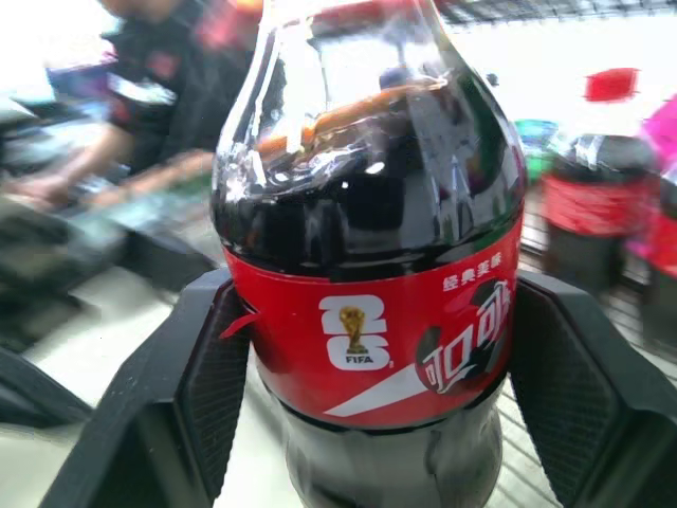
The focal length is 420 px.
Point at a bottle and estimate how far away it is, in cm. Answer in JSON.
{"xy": [400, 355], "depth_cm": 6.6}
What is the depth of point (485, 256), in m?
0.06
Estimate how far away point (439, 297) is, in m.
0.06
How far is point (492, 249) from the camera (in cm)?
6.4
